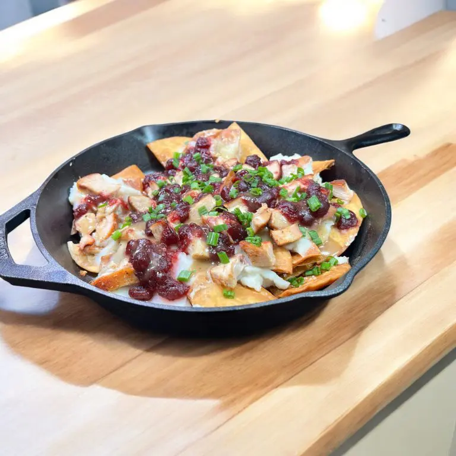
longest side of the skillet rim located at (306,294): 30 centimetres
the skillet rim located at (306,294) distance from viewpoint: 77 centimetres
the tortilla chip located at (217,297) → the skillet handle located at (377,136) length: 27 centimetres
